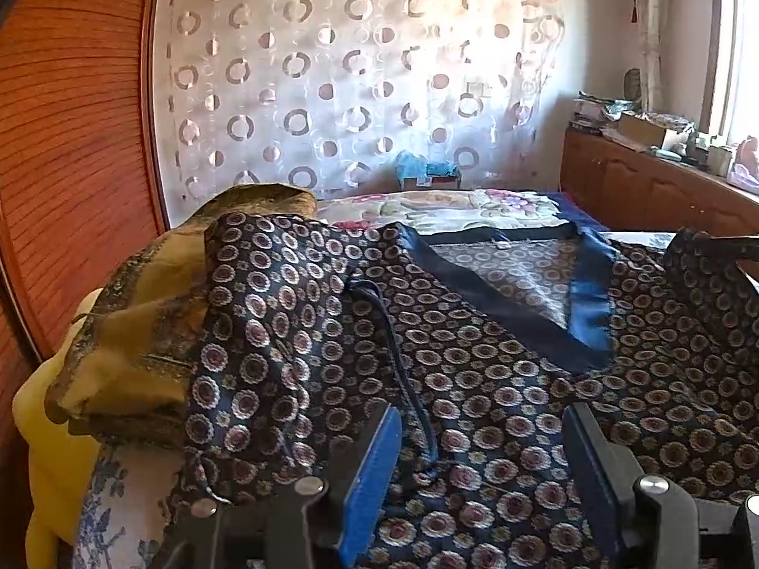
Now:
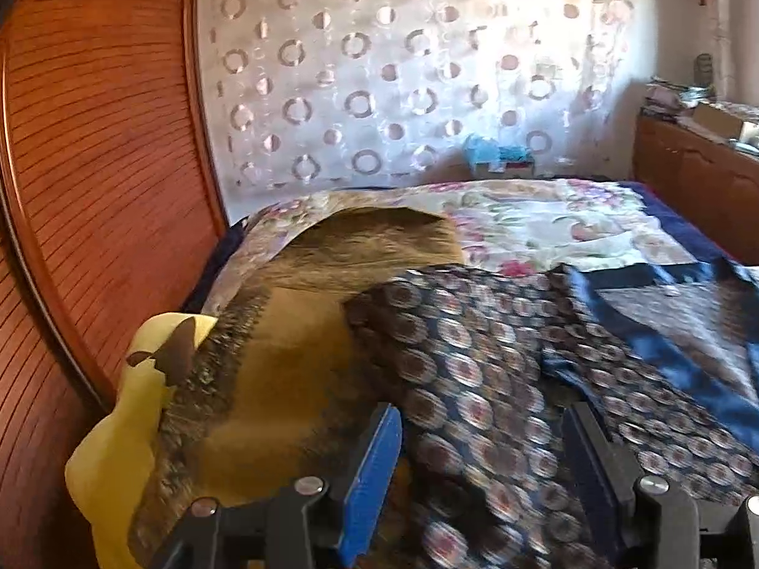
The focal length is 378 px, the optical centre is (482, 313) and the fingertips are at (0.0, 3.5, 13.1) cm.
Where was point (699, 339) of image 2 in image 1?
[514, 276]
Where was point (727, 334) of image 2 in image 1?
[552, 276]
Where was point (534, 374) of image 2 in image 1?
[338, 293]
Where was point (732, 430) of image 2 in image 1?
[524, 341]
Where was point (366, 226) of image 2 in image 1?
[249, 199]
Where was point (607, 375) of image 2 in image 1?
[410, 298]
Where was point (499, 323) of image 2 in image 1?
[322, 262]
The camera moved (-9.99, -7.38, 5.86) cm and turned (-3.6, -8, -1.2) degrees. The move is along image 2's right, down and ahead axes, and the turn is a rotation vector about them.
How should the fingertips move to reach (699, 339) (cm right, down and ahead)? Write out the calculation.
Match in image 1: (514, 276)
Lens distortion: too large to triangulate
Estimated depth ≈ 26.9 cm
Right of the camera ≈ 17.6 cm
Down from the camera ≈ 2.1 cm
From the fingertips = (right, down, depth) − fingertips = (17.6, 2.1, 26.9) − (0.0, 3.5, 13.1) = (17.6, -1.4, 13.8) cm
Between the fingers? no
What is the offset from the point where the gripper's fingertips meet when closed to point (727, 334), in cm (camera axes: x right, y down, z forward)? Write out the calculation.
Match in image 1: (552, 276)
Lens distortion: too large to triangulate
Estimated depth ≈ 28.0 cm
Right of the camera ≈ 21.5 cm
Down from the camera ≈ 1.8 cm
From the fingertips = (right, down, depth) − fingertips = (21.5, 1.8, 28.0) − (0.0, 3.5, 13.1) = (21.5, -1.7, 14.9) cm
Between the fingers? no
